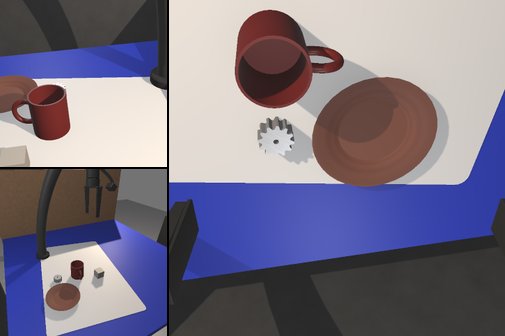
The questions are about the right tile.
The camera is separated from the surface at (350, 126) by 52.3 cm.
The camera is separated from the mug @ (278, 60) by 45.5 cm.
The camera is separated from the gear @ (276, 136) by 49.1 cm.
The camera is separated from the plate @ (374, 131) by 53.3 cm.
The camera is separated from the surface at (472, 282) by 80.0 cm.
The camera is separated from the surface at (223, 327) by 73.7 cm.
